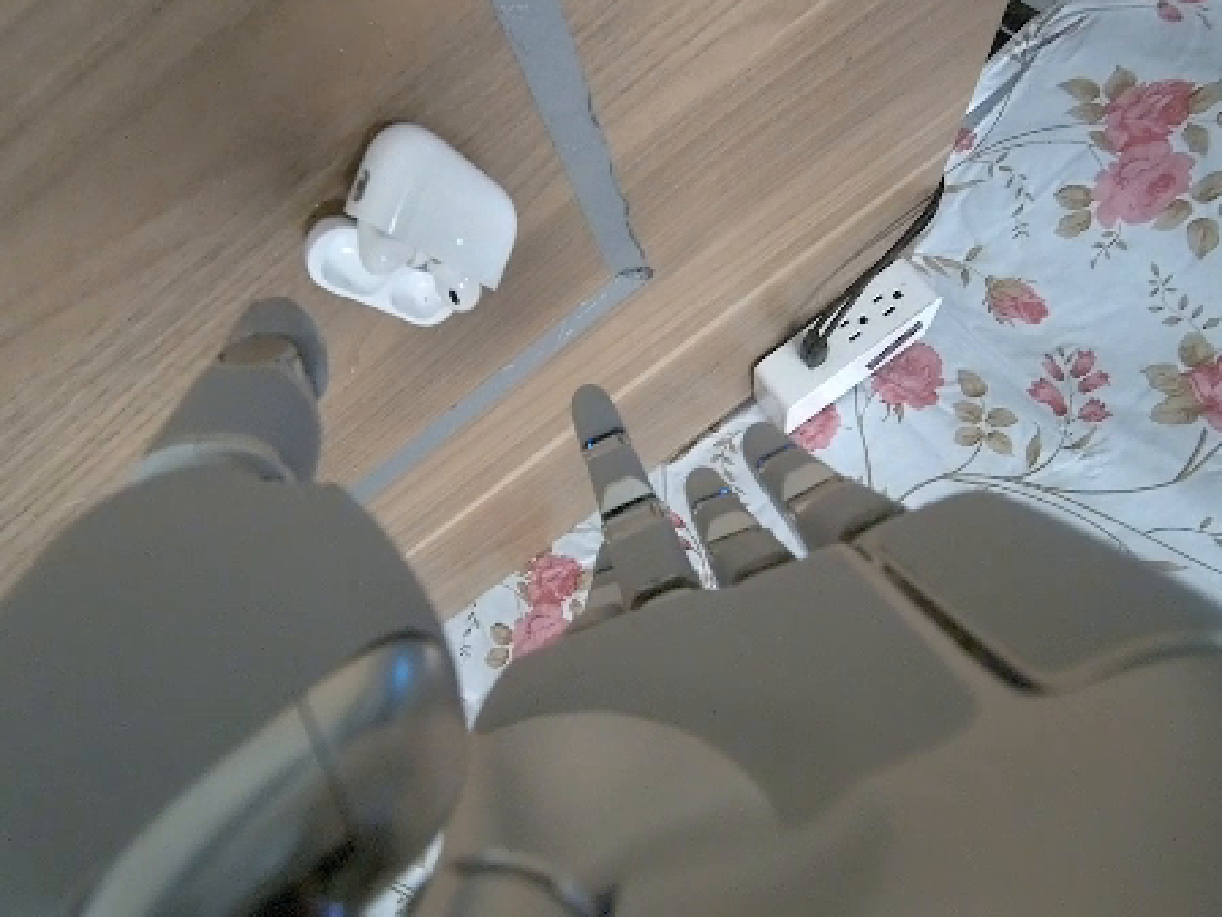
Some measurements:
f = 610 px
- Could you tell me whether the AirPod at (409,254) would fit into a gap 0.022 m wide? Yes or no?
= No
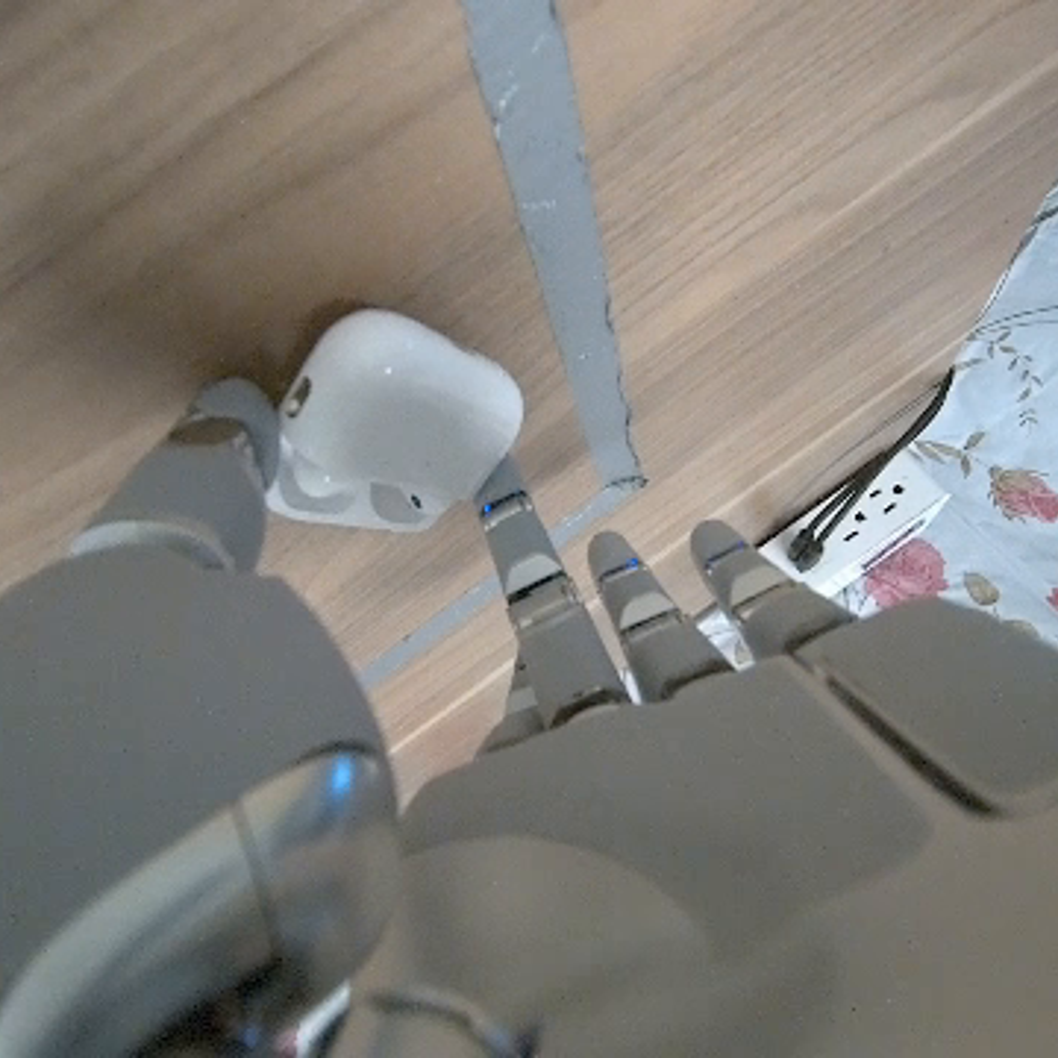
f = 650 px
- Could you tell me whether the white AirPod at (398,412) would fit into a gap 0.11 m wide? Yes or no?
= Yes
